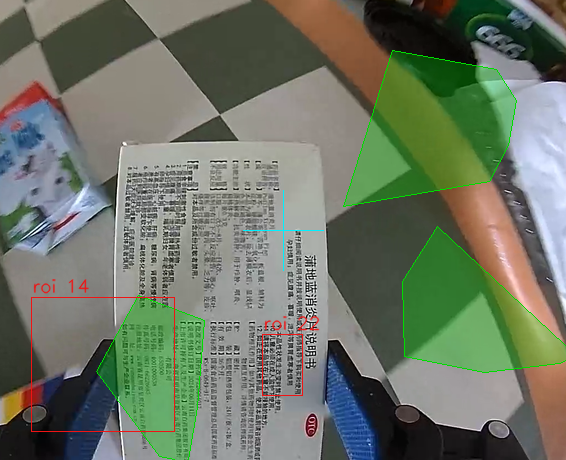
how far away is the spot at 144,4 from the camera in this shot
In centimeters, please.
around 20.3 cm
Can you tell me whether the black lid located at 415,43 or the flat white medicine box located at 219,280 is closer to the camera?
the flat white medicine box
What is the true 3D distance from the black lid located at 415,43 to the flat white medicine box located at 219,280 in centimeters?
around 20.6 cm
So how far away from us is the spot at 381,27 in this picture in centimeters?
around 19.7 cm
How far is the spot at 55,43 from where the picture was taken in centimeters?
around 18.9 cm
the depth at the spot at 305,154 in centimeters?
around 12.3 cm
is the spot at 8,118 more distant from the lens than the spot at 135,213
yes
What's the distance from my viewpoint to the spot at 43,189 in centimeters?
around 13.0 cm
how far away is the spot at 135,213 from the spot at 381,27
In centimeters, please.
around 20.1 cm
